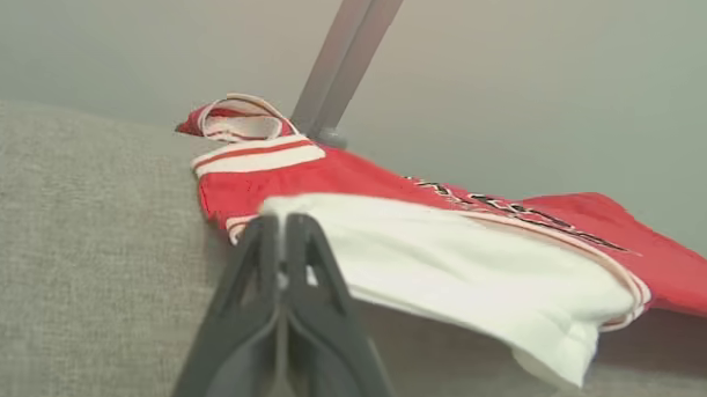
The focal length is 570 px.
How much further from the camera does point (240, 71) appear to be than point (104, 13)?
8.5cm
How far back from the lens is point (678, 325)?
36.1cm
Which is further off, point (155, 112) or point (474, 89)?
point (474, 89)
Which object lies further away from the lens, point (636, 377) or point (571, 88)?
point (571, 88)
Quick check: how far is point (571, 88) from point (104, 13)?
57.8cm
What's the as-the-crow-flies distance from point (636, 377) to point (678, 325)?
8.9cm
